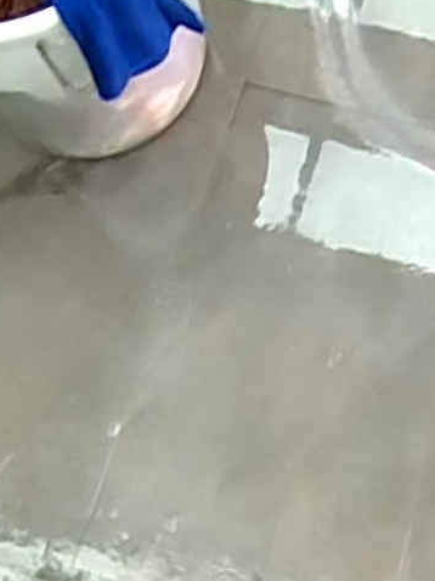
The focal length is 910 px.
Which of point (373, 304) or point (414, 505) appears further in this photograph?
point (373, 304)

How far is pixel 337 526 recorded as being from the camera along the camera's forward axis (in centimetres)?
113.3

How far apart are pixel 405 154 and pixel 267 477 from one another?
0.484m

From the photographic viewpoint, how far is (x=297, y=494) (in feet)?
3.755

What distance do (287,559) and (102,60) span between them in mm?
625

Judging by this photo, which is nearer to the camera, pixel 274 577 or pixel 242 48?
pixel 274 577

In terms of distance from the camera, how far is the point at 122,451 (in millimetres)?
1187

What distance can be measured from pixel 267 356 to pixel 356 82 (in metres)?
0.428

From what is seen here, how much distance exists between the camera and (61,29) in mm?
906

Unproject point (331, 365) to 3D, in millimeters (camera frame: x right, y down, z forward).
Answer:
(150, 97, 1219)

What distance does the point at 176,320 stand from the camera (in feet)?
4.077

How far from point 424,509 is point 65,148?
0.678 meters

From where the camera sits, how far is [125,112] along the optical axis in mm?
1242

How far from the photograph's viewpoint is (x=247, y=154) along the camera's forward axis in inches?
52.57

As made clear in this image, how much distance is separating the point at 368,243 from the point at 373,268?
0.116 feet

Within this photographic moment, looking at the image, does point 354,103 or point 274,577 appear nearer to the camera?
point 274,577

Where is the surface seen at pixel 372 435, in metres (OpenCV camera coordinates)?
(0.195, 0.180, 1.167)

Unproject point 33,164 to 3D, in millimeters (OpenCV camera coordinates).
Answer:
(-261, -180, 1320)

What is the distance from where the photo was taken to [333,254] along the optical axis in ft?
4.149

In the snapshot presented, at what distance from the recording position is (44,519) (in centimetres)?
124.4

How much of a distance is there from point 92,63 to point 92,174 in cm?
38.2
